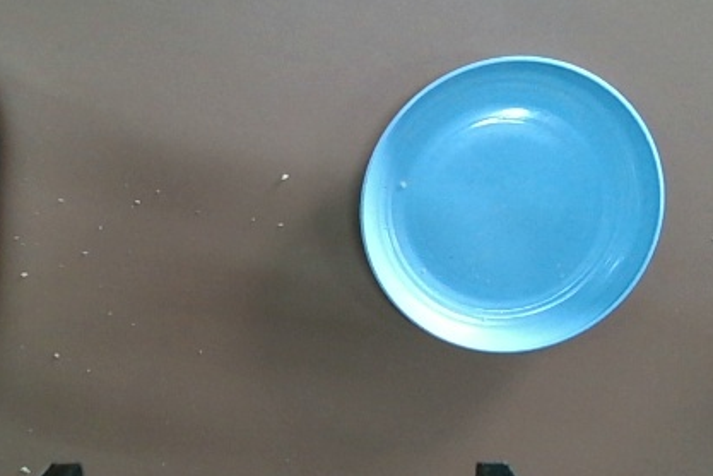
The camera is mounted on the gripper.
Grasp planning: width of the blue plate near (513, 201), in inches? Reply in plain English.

Measured across, the blue plate near (513, 201) comes to 7.7 inches.

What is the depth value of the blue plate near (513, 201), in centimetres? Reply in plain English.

The z-distance from the camera to the blue plate near (513, 201) is 44.9 centimetres.

